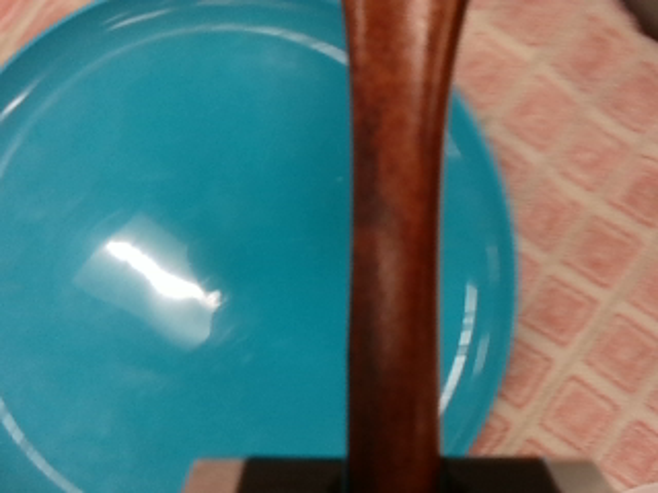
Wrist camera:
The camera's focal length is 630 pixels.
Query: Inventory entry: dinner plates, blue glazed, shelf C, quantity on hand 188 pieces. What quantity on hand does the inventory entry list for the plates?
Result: 188 pieces
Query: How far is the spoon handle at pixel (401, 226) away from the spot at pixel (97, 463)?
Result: ~15.4cm
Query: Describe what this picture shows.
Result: A reddish-brown wooden handle extends over a shiny teal plate resting on a pink and cream checked cloth.
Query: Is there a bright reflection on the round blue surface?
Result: Yes, there is.
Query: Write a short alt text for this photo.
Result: Wooden handle above a blue plate
